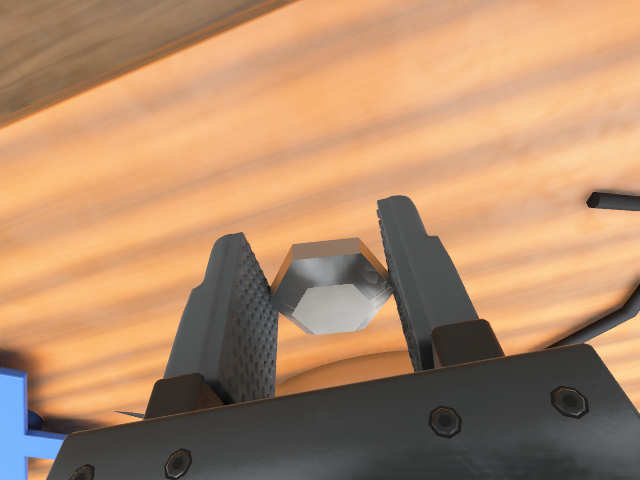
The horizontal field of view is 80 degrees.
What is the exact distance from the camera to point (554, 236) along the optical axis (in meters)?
0.289

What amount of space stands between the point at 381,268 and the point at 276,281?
0.120 feet

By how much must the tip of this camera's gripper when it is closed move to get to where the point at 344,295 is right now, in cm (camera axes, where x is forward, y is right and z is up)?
(-0.8, 0.7, -1.2)

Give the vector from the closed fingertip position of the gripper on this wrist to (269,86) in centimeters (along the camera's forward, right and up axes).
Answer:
(7.9, -2.9, 9.1)

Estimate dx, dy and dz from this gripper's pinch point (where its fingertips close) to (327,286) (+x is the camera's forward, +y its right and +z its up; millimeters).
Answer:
(-11, 1, -8)

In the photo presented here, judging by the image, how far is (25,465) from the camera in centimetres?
44.7

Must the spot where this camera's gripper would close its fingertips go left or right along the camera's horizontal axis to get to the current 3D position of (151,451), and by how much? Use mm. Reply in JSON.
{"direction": "left", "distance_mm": 30}

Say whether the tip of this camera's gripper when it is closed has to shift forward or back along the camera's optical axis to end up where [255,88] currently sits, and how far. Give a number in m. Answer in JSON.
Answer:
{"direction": "forward", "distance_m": 0.080}

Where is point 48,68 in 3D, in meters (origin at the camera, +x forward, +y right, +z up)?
(0.861, -0.614, 0.388)

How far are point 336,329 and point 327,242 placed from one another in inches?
1.26

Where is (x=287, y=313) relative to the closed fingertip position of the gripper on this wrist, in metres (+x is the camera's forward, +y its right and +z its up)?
(-0.002, -0.012, -0.019)

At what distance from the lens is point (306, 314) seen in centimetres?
12.8

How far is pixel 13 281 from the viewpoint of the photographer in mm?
295

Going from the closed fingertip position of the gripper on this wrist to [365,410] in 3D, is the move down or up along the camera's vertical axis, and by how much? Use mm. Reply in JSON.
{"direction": "down", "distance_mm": 21}

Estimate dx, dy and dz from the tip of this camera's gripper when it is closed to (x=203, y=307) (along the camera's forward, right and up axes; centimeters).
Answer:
(-3.3, -3.1, -1.1)

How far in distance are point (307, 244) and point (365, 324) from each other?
0.038 meters

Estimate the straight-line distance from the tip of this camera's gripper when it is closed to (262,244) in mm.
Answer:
157

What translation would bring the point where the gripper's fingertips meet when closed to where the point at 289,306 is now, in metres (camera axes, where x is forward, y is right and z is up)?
(-0.004, -0.011, -0.016)

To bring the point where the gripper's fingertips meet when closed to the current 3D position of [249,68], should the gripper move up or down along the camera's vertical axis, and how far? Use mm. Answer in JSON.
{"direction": "up", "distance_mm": 98}

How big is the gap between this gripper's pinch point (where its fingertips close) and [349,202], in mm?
136
